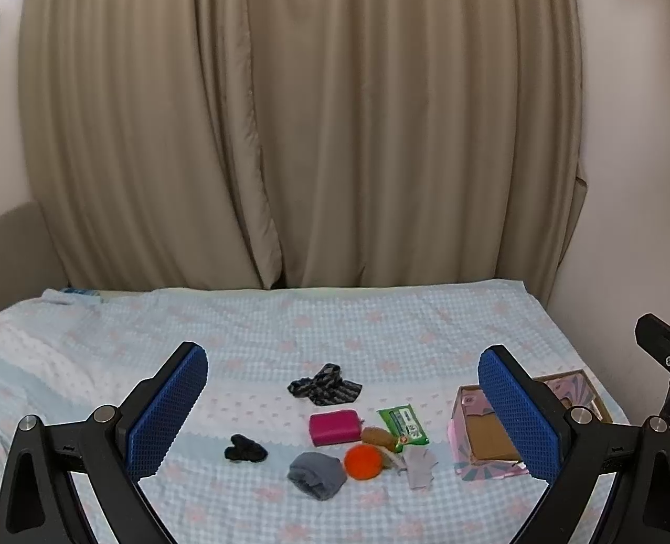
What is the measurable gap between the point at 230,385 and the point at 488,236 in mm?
924

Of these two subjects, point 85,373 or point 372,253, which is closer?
point 85,373

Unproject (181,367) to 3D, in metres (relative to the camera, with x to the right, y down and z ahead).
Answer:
(-0.049, 0.031, 0.092)

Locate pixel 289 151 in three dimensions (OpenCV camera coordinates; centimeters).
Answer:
(-13.8, -36.0, 91.9)

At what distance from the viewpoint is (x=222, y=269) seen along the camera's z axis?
1056 mm

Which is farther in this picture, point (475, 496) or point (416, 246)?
point (416, 246)

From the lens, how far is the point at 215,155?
0.857 meters

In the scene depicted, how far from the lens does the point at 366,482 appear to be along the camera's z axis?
507 mm

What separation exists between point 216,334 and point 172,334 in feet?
0.492

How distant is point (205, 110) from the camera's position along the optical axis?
2.568 ft

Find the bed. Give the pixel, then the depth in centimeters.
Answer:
[355,521], 43.8 centimeters

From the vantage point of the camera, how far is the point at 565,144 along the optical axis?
80.4 centimetres

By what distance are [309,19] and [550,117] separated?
802 millimetres

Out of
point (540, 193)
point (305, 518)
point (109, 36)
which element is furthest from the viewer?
point (540, 193)

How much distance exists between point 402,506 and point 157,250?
1.078 meters

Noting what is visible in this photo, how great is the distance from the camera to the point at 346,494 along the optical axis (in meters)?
0.487

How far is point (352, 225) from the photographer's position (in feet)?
3.353

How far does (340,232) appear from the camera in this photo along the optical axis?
101.4cm
